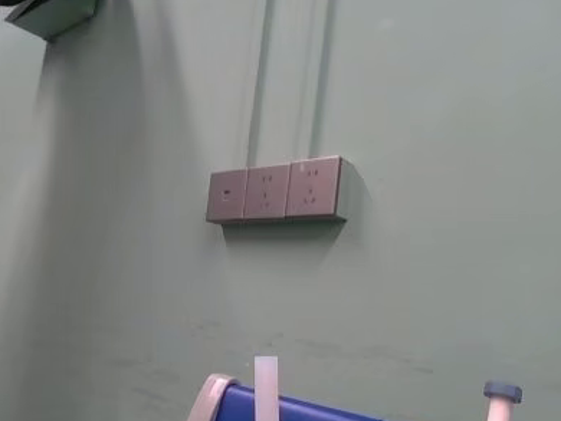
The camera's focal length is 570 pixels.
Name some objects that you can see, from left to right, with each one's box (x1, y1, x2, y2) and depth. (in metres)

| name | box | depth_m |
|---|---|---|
| grey wall socket | [206, 170, 247, 224] | 0.954 |
| grey wall socket | [243, 164, 291, 221] | 0.889 |
| grey wall socket | [286, 157, 352, 220] | 0.819 |

